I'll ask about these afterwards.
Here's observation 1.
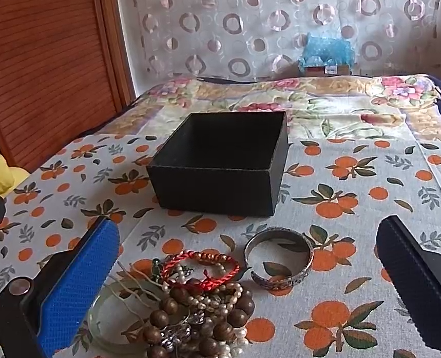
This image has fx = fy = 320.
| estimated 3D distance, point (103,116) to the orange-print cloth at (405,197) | 52.9 in. |
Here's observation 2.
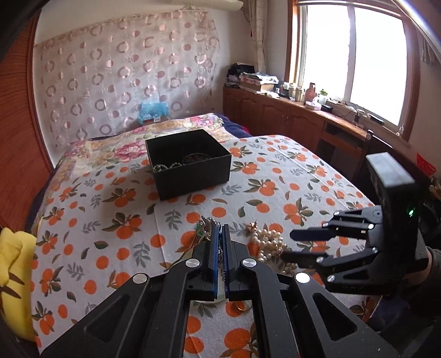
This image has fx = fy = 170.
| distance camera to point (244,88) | 69.6 in. |
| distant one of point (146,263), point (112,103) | Point (112,103). |
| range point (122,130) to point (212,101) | 48.3 in. |
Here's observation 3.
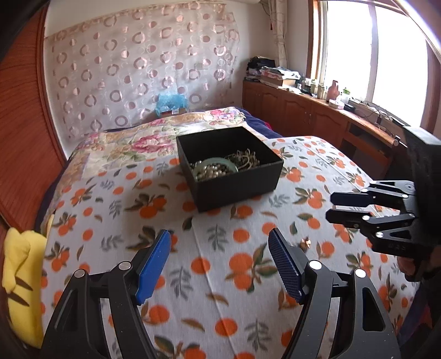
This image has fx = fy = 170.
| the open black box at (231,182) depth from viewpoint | 8.2 in. |
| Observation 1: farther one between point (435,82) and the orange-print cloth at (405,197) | Point (435,82). |
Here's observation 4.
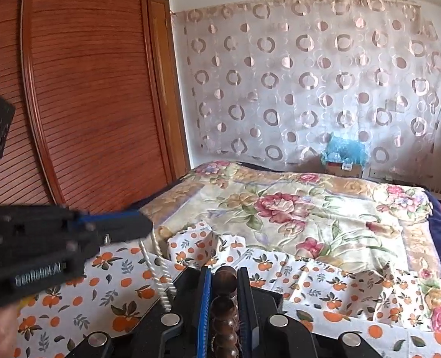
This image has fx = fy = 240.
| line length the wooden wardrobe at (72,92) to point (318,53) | 66.6 in. |
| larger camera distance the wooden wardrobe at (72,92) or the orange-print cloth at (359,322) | The wooden wardrobe. |
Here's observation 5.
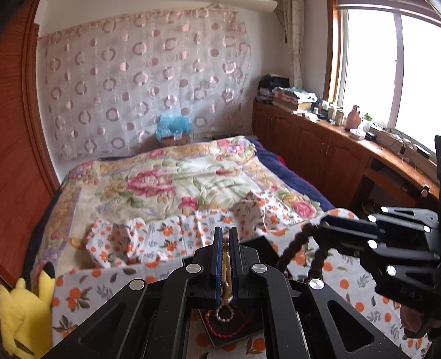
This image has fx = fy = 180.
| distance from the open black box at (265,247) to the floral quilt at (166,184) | 31.4 in. |
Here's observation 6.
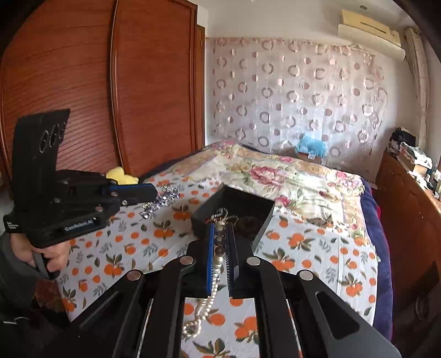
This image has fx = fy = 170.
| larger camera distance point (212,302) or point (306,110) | Point (306,110). |
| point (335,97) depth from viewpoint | 55.1 in. |
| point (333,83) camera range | 52.2 in. |
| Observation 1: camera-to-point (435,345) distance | 2.3 in. |
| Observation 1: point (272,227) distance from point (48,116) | 42.0 in. |
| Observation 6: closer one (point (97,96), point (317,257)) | Point (317,257). |
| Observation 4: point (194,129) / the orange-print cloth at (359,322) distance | 89.9 in. |
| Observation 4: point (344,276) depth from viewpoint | 23.4 in. |
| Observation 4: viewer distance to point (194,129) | 92.5 in. |
